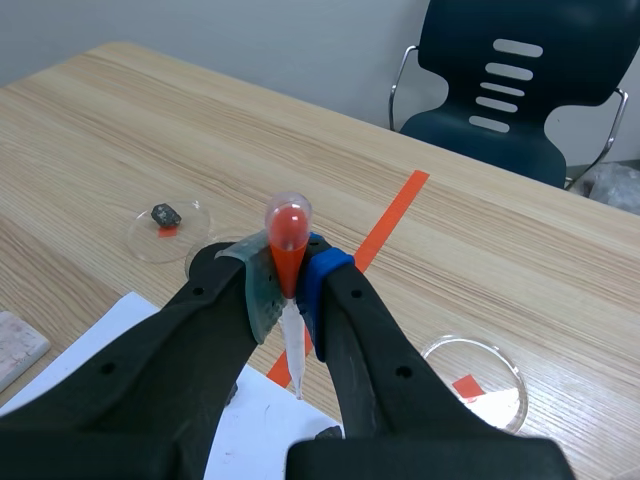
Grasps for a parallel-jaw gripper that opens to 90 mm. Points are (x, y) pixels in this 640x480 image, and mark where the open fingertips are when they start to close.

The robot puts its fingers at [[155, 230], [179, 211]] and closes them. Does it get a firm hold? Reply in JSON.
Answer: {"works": true}

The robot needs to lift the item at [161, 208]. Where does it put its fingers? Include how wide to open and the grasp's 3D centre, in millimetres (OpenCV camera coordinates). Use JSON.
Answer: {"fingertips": [[151, 230], [182, 209]], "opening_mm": 43, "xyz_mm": [-180, -20, 441]}

